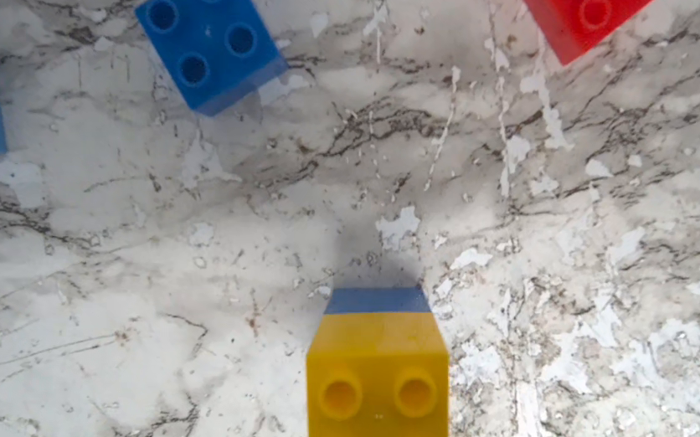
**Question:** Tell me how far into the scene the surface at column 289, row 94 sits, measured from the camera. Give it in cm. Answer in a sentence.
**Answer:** The depth is 19.6 cm.

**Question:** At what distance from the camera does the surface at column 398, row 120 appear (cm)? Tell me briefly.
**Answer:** Maybe 19.5 cm.

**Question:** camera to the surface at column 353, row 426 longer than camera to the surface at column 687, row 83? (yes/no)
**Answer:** No.

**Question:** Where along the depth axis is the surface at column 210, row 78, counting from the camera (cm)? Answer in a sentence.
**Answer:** I'd say 17.7 cm.

